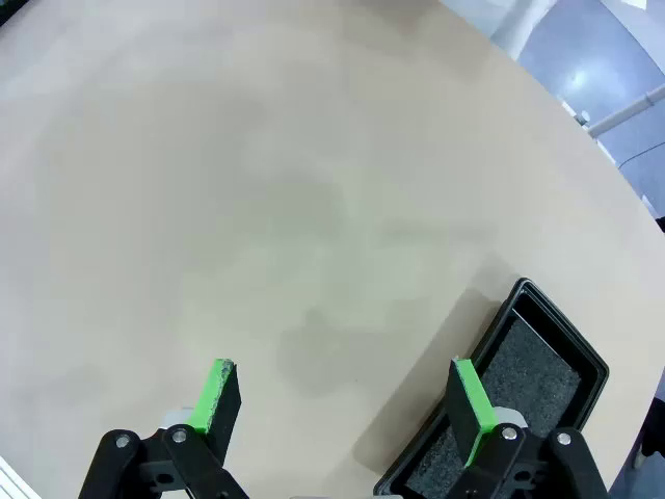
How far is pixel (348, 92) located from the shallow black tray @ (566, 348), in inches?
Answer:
11.0 in
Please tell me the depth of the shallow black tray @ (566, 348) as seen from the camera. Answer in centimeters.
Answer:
26.4 cm
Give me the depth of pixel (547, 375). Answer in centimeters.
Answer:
26.5 cm
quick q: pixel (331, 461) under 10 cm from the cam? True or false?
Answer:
False
